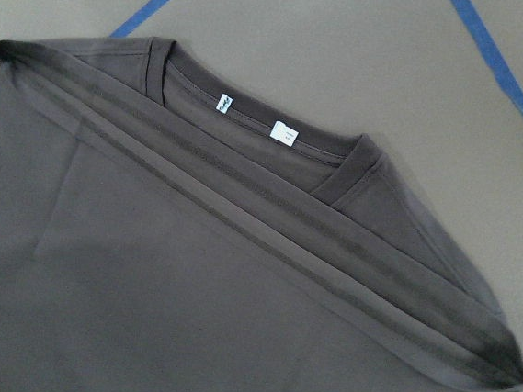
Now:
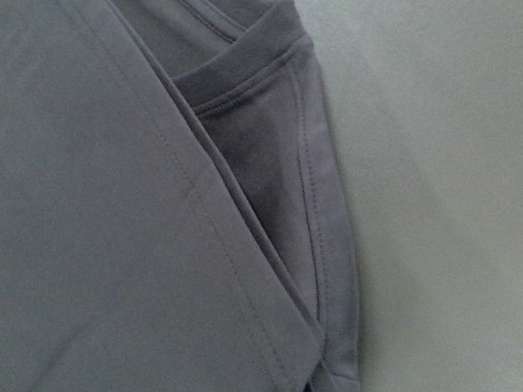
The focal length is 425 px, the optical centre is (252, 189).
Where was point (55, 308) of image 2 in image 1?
[106, 286]
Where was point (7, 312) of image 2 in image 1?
[81, 282]
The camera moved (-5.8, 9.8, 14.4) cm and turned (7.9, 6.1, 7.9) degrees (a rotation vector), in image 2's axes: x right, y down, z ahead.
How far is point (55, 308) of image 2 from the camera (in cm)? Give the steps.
Match in image 1: (106, 286)
Lens distortion: small
With the camera's turn undone = (106, 286) rotated by (-7.9, -6.1, -7.9) degrees = (66, 380)
Disparity in y = 380 - 308 = 72 px
Pixels from centre = 380 - 189 = 191 px
Depth = (focal length * move down - pixels from centre * move ahead) / disparity = (425 * 9.8 - 191 * 14.4) / 72 = (4165 - 2750.4) / 72 = 1414.6 / 72 = 19.6 cm
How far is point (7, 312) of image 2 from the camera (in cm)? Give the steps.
Match in image 1: (81, 282)
Lens distortion: small
With the camera's turn undone = (81, 282) rotated by (-7.9, -6.1, -7.9) degrees = (37, 381)
Disparity in y = 381 - 312 = 69 px
Pixels from centre = 381 - 189 = 192 px
Depth = (focal length * move down - pixels from centre * move ahead) / disparity = (425 * 9.8 - 192 * 14.4) / 69 = (4165 - 2764.8) / 69 = 1400.2 / 69 = 20.3 cm
